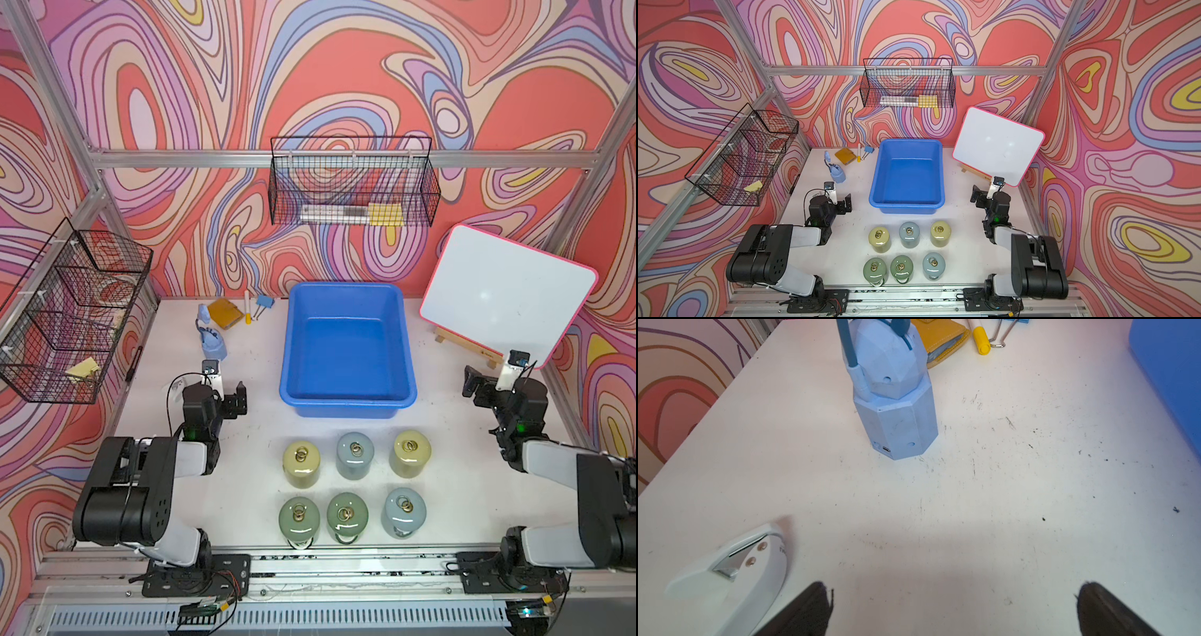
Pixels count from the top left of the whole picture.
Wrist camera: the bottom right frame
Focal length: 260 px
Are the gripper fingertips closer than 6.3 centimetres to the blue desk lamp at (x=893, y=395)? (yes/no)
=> No
